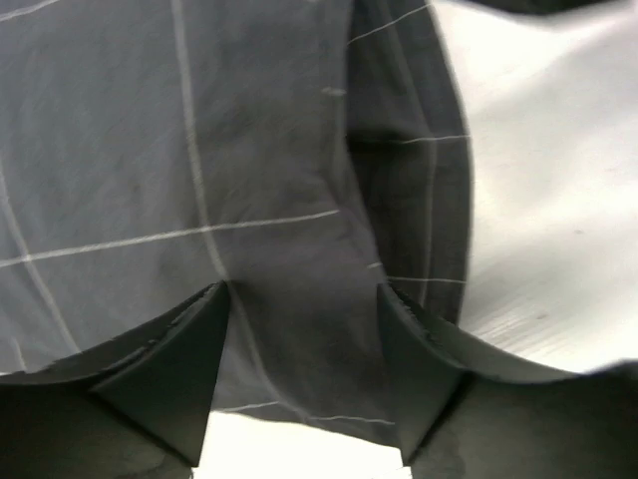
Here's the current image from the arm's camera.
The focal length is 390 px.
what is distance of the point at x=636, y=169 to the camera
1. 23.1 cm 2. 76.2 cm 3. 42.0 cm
1. 23.1 cm
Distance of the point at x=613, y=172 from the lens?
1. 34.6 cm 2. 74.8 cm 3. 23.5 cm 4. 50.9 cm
3. 23.5 cm
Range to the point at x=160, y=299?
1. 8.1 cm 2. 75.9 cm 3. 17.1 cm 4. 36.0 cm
3. 17.1 cm
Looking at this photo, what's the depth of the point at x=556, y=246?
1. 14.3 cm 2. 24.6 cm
2. 24.6 cm
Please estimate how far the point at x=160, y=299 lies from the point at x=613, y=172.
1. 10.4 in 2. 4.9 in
1. 10.4 in
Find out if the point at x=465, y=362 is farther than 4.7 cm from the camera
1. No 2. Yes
2. Yes
